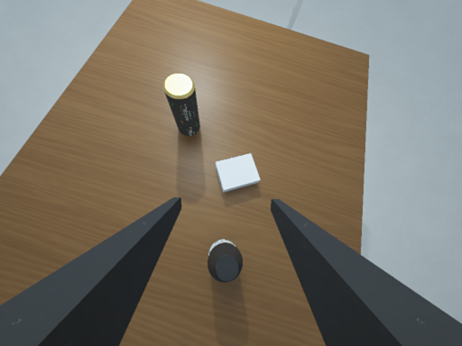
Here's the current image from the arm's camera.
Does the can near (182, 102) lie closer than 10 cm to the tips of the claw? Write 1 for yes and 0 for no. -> 0
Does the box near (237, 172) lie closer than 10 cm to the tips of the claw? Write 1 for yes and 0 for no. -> 0
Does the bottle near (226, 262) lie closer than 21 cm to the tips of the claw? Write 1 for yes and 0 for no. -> 1
